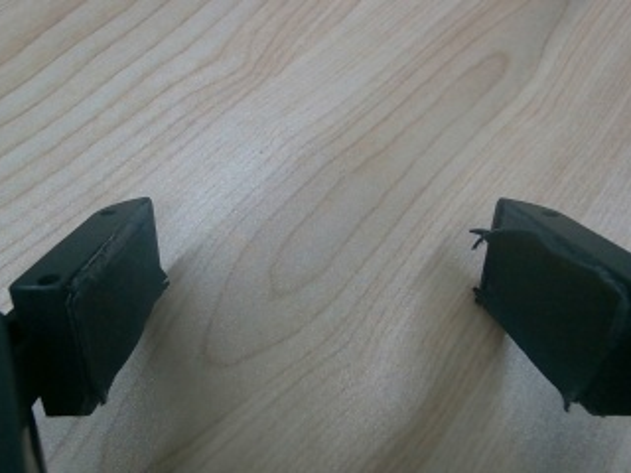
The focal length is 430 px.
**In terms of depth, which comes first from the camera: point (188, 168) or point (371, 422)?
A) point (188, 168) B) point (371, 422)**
B

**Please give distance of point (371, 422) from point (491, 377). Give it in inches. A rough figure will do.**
1 in

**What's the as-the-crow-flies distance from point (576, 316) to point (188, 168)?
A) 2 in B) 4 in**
B

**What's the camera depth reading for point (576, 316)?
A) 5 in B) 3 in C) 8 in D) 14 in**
B

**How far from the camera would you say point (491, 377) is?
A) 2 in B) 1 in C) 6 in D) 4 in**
D

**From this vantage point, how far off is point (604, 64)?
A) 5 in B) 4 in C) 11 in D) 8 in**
A

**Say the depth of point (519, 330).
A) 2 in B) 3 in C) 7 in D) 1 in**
B

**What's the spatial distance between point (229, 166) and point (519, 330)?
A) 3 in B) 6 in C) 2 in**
A

